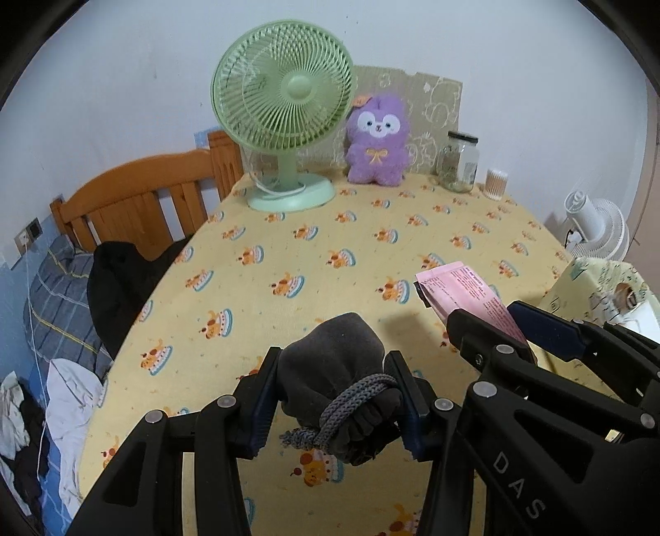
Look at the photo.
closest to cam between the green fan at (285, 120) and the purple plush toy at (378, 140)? the green fan
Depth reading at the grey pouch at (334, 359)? 9.2 centimeters
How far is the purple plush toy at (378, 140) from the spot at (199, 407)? 53.0 centimeters
